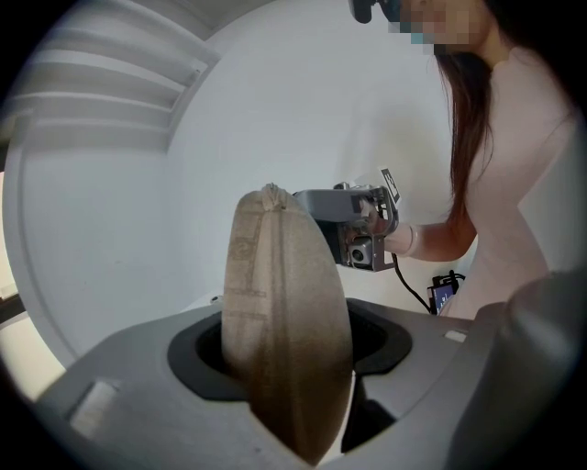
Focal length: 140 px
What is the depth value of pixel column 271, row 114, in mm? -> 398 millimetres.
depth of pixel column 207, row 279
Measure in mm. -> 673 millimetres.
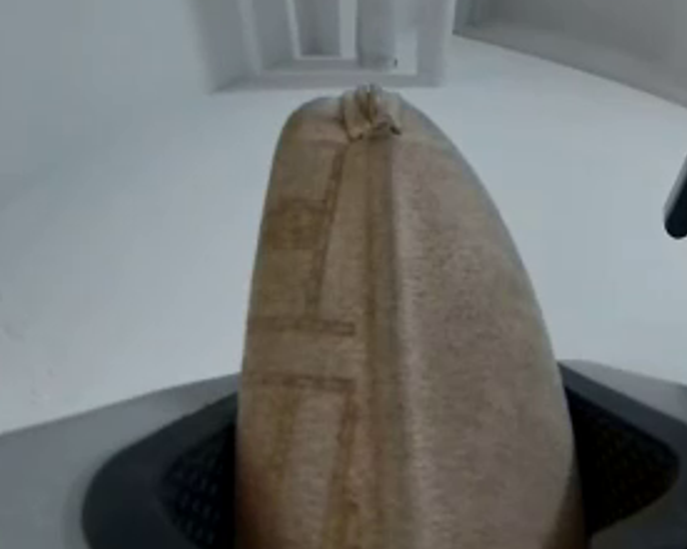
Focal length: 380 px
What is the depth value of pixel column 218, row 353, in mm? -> 524 millimetres.
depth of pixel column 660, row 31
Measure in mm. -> 1244 millimetres.
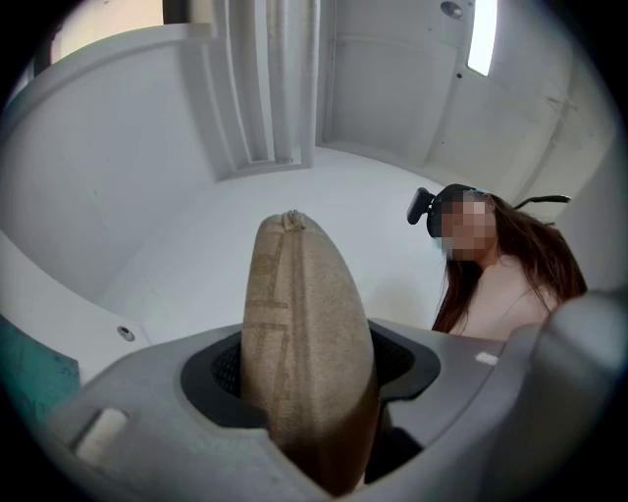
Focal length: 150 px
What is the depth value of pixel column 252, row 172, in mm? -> 998 millimetres.
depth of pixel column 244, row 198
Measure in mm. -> 781 millimetres.
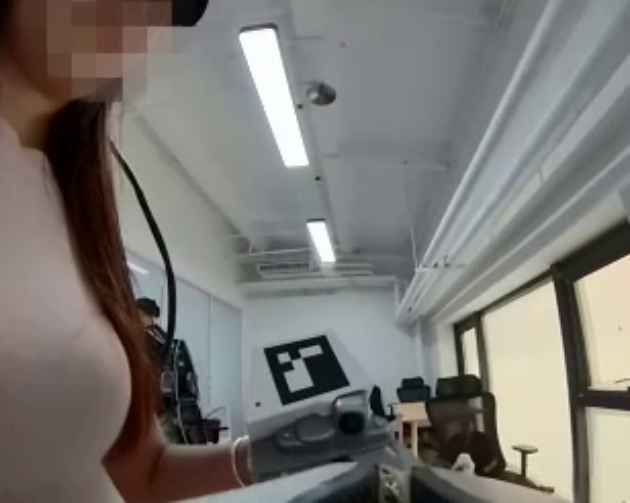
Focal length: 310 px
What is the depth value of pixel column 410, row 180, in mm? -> 3627 millimetres.
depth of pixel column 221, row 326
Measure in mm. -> 5186 millimetres.
